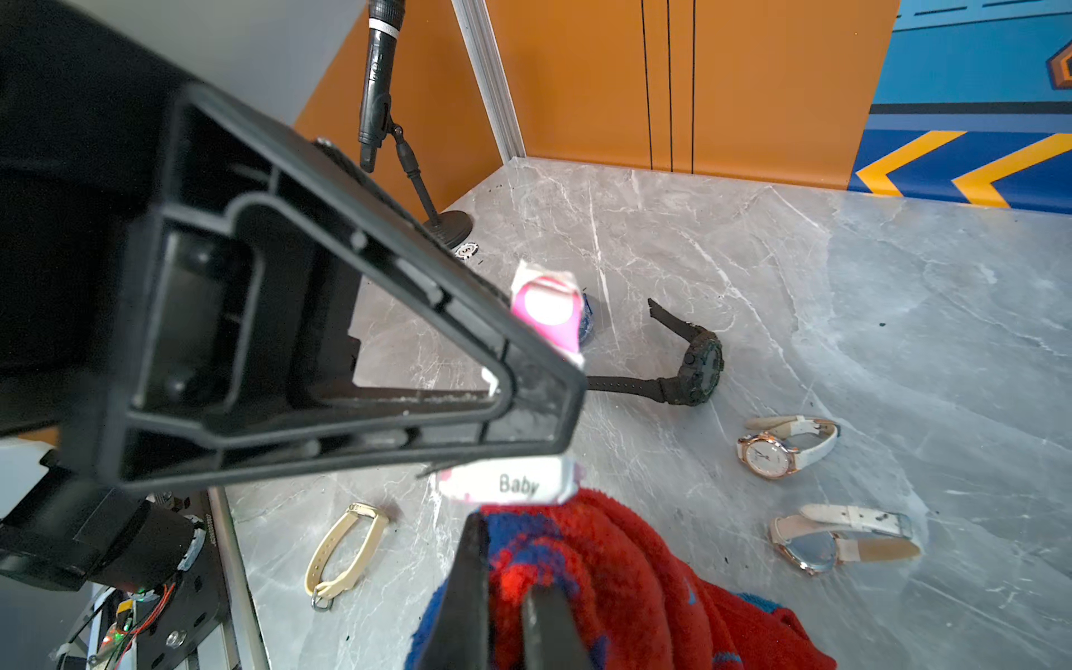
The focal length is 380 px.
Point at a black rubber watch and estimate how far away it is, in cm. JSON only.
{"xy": [687, 389], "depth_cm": 29.8}
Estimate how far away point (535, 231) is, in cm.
59.6
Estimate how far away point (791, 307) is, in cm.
36.2
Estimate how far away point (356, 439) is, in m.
0.069
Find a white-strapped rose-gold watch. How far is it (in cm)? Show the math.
Pixel: (772, 459)
Edges: (787, 416), (790, 474)
Size in pixels = √((790 − 787)² + (474 − 416)²) = 58 px
True size ≈ 4.3 cm
Distance from the camera = focal length × true size ÷ size in pixels = 380 × 4.3 ÷ 58 = 28.2 cm
